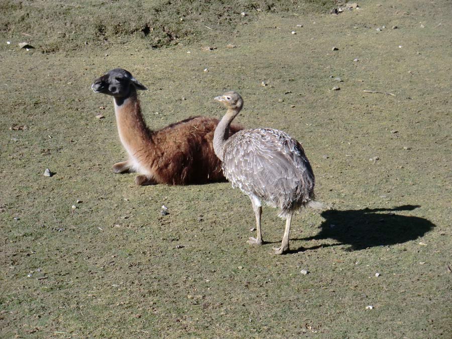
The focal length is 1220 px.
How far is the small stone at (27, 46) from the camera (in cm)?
2095.3
